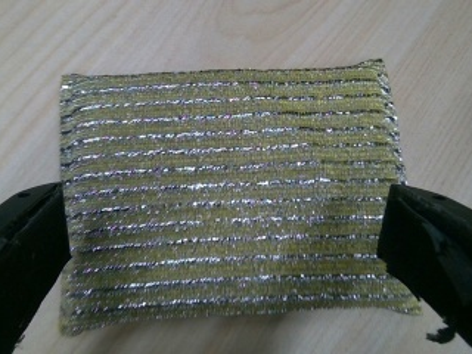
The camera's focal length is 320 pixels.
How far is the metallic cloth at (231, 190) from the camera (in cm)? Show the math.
Actual size ≈ 9.4 cm
Opposite edges: (225, 72), (239, 313)
Apparent size = √((239 − 225)² + (313 − 72)²) = 241 px
Depth = focal length × actual size ÷ apparent size = 320 × 9.4 ÷ 241 = 12.5 cm
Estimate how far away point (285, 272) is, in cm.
11.7
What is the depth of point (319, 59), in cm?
13.5
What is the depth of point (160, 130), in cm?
12.7
